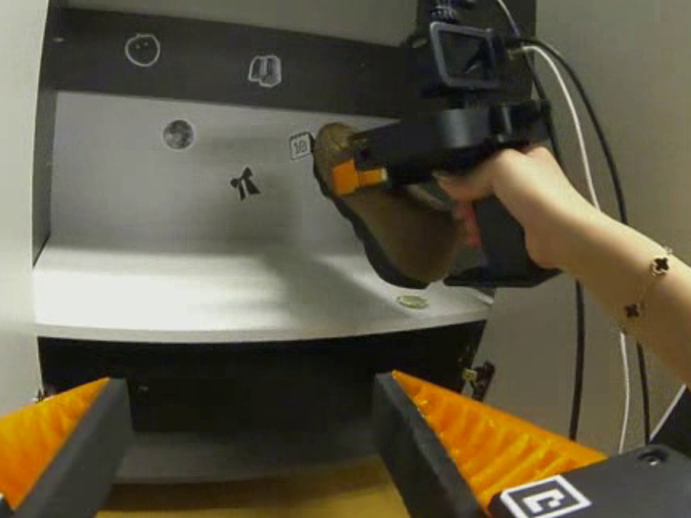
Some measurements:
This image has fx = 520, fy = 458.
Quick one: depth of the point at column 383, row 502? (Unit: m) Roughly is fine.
Approximately 0.59 meters.
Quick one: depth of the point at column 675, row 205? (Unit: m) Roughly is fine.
Approximately 0.34 meters.
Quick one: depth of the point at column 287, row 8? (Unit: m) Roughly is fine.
Approximately 0.61 meters.
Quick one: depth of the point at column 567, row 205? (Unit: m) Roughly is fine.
Approximately 0.28 meters.
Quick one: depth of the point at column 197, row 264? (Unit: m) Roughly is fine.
Approximately 0.58 meters.
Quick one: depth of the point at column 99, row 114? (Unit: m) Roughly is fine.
Approximately 0.57 meters.
